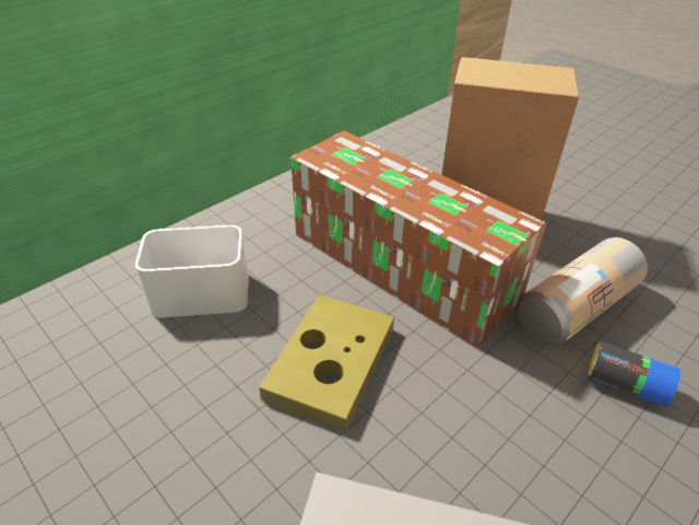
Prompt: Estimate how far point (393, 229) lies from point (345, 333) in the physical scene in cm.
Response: 10.2

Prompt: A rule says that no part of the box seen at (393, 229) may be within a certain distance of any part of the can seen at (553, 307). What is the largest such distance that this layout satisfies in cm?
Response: 0.5

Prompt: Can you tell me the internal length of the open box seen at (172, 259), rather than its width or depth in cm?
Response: 8.7

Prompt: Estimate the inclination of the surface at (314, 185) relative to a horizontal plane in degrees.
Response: 90

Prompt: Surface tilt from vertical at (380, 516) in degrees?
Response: 90

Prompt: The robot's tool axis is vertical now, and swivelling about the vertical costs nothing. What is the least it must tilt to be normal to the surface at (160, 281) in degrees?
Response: 90

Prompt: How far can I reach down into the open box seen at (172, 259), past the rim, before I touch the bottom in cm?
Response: 5.7

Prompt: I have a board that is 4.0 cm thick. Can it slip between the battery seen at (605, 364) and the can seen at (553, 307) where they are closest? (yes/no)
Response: no

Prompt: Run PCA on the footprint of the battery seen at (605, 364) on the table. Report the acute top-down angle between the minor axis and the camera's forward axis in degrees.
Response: 27

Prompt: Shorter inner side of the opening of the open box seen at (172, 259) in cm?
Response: 5.5

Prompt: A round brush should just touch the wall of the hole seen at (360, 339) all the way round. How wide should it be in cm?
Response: 0.9

